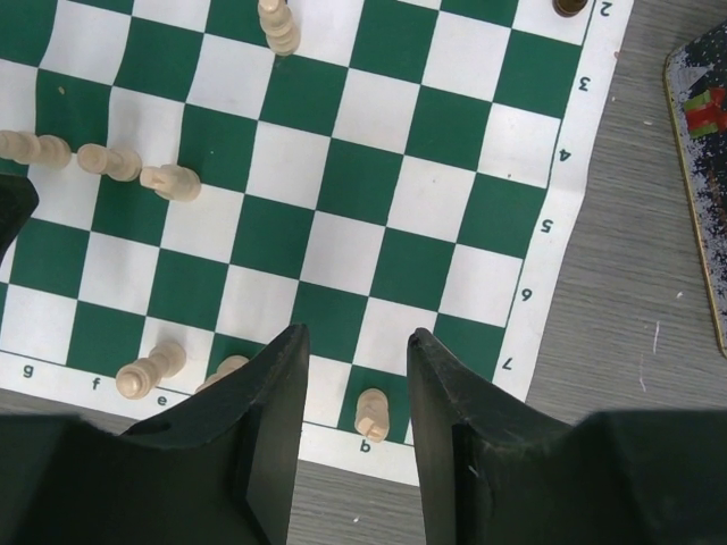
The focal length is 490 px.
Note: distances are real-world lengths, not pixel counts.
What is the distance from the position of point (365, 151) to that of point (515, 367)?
0.136 meters

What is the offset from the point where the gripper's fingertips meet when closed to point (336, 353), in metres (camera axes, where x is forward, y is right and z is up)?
(0.109, -0.011, -0.023)

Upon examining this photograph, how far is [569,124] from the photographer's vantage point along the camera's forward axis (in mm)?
247

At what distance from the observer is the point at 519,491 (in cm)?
5.0

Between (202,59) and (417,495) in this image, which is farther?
(417,495)

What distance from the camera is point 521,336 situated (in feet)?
0.842

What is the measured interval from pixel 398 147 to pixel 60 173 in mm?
173

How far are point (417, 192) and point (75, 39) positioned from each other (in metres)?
0.187

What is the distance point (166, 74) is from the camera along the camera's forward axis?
24.5 cm

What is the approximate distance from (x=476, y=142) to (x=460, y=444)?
0.206 metres

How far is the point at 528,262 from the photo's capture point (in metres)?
0.253

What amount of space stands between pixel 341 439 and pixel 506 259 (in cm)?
12.9

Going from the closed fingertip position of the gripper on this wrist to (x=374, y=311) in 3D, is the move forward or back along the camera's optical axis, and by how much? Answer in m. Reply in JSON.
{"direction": "forward", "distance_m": 0.107}

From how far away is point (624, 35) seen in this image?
244mm

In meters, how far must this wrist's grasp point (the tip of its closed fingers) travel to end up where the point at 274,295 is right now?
0.115

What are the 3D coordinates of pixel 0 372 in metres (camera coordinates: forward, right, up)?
(0.259, -0.194, -0.054)

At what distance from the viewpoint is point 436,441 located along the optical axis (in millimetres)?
86

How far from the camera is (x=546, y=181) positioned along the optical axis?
246mm

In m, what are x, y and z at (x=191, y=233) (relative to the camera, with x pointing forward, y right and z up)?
(0.252, -0.088, 0.020)

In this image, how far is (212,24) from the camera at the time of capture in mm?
243

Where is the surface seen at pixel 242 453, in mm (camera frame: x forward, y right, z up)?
(70, -17, -26)

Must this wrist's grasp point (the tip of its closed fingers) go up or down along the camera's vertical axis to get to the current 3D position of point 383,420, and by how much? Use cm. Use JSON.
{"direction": "down", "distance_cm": 5.0}
